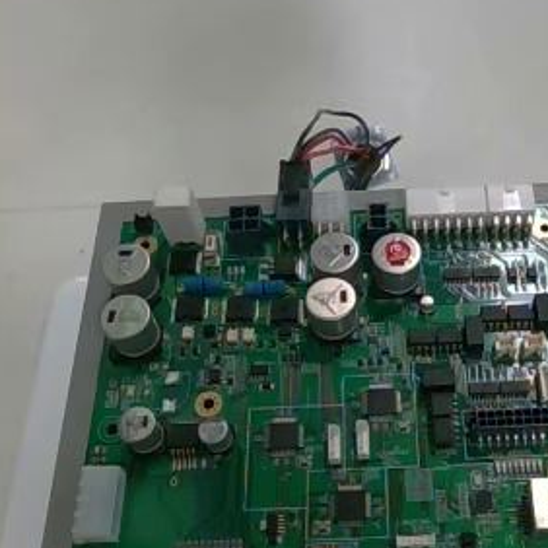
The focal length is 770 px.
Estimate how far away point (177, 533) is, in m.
0.243
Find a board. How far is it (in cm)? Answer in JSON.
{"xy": [457, 444], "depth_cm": 25.5}
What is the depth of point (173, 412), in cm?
26.4
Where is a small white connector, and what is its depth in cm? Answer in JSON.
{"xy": [100, 498], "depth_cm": 24.3}
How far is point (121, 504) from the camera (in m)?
0.247
